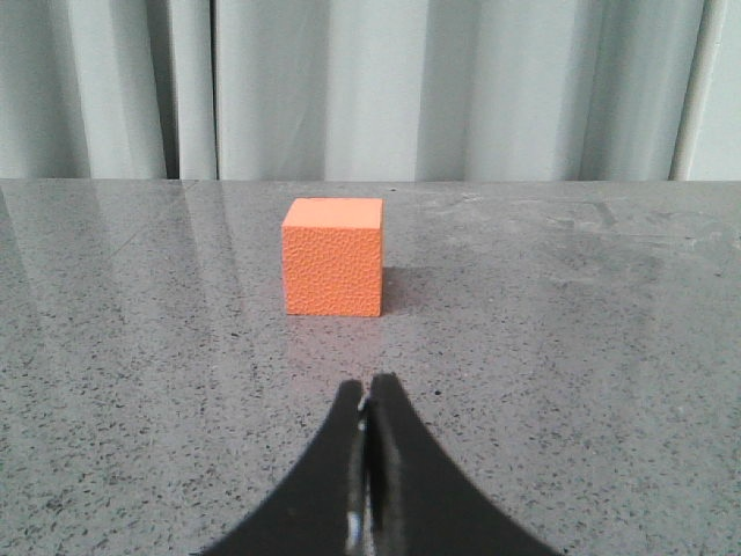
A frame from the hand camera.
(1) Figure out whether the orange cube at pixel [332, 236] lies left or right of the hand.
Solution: left
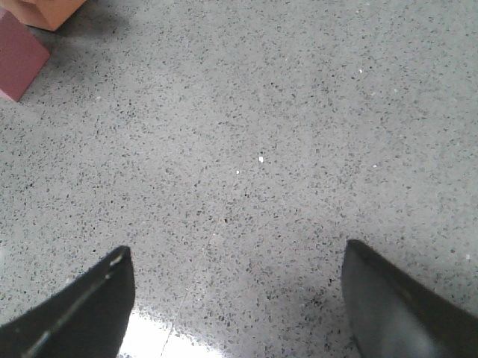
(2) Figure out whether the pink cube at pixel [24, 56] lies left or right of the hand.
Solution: left
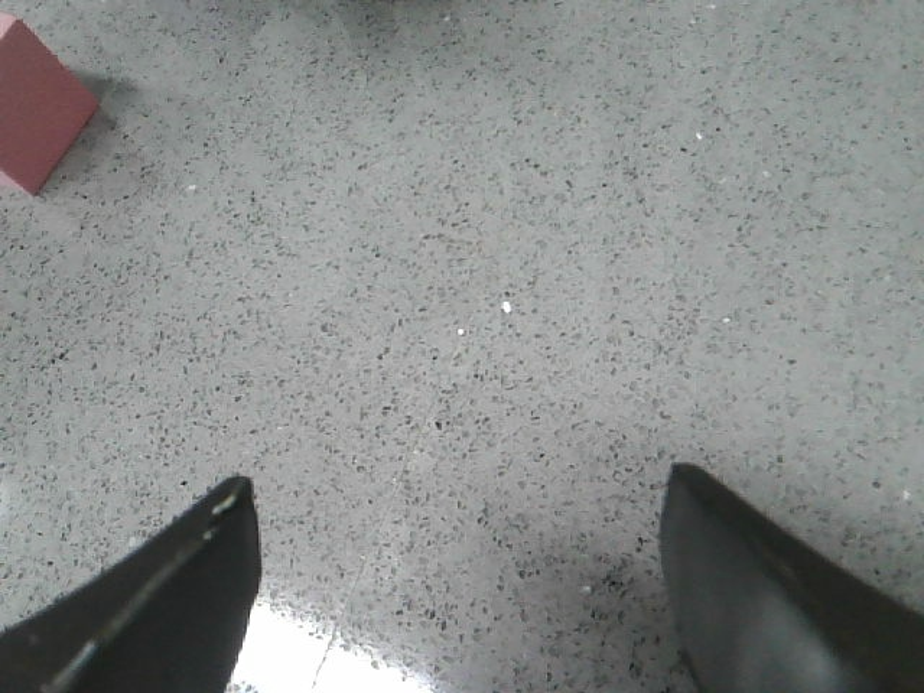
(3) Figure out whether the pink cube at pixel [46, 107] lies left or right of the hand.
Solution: left
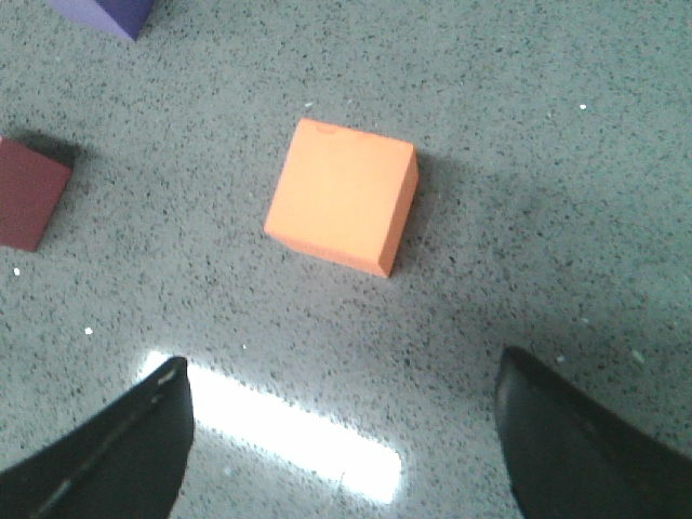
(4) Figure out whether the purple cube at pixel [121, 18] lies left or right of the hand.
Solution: left
